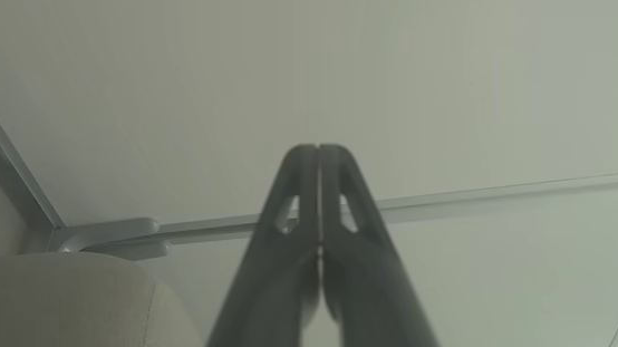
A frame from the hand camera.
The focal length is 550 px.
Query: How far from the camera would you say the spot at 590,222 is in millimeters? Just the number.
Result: 930
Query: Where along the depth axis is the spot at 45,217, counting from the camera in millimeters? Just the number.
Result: 961
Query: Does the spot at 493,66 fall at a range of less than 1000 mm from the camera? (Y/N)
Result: Y
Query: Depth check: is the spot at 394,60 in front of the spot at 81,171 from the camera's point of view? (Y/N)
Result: Y
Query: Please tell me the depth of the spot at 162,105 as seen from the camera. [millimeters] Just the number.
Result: 770
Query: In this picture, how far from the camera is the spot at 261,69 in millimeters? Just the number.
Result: 722
